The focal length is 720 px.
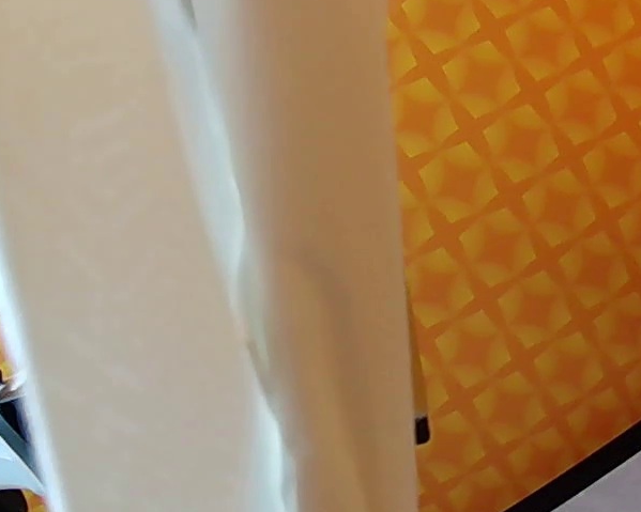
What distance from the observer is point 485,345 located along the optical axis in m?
0.711

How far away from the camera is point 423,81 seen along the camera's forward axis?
2.239ft

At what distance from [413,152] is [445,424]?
0.279 meters

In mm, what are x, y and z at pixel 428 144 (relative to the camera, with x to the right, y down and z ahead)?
(105, -108, 690)

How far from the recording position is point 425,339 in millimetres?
711

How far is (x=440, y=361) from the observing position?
0.714 m

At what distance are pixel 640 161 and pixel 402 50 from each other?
27.1cm

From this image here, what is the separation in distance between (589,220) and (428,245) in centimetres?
16.9

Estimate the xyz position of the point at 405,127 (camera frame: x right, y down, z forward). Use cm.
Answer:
(8.2, -12.4, 68.8)

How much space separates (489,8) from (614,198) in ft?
0.764

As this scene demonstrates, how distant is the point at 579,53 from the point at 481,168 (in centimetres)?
16.0

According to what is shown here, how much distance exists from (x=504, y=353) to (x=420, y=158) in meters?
0.214

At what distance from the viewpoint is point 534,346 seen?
2.332 feet

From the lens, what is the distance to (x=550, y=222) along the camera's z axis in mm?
697

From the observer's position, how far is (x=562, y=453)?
721 mm

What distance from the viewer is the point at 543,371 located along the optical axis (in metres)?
0.713

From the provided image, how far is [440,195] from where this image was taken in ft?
2.282

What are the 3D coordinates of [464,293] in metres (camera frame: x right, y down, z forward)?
(0.144, 0.037, 0.706)

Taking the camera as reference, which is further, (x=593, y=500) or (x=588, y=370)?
(x=588, y=370)
